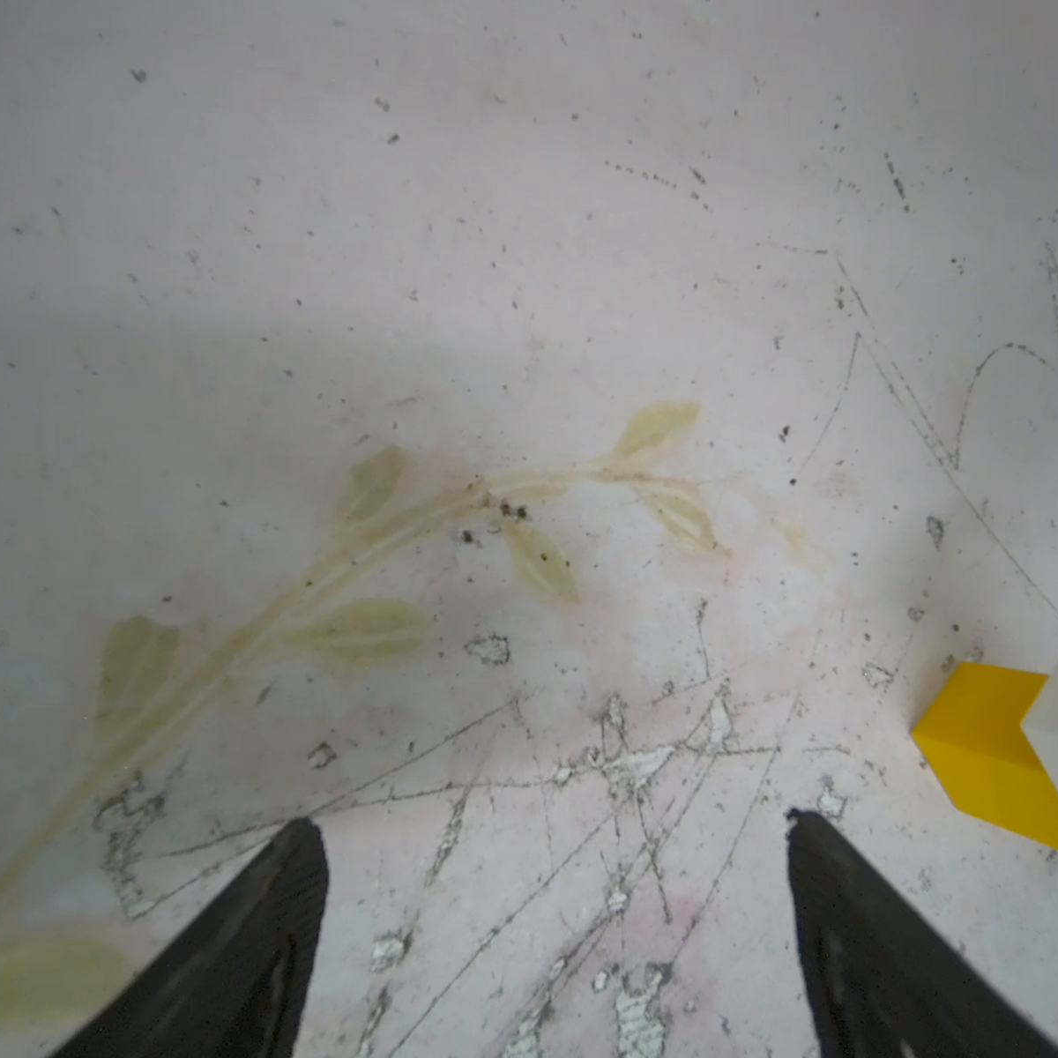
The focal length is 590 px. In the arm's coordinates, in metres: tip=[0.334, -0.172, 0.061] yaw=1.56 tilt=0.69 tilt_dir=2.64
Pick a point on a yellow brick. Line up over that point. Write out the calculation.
Yellow brick: pixel (982, 758)
Where the gripper would land: (486, 772)
Offset right in the image ≈ 0.138 m
Offset up in the image ≈ -0.006 m (as if seen from straight overhead; perspective puts the point's pixel above the landing spot)
Image right, in the arm's axes = (cos(yaw), sin(yaw)) = (cos(1.56), sin(1.56)) = (0.011, 1.000)
Image up, in the arm's axes = (-sin(yaw), cos(yaw)) = (-1.000, 0.011)
Move = offset right * image right + offset up * image up = 0.138 * (0.011, 1.000) + (-0.006) * (-1.000, 0.011) = (0.008, 0.138) m
New position = tip + move = (0.334, -0.172) + (0.008, 0.138) = (0.342, -0.034) m
Length of the move = sqrt(0.008^2 + 0.138^2) = 0.138 m
Lined up to begin with (within 0.02 m)? 0.138 >= 0.02, so no
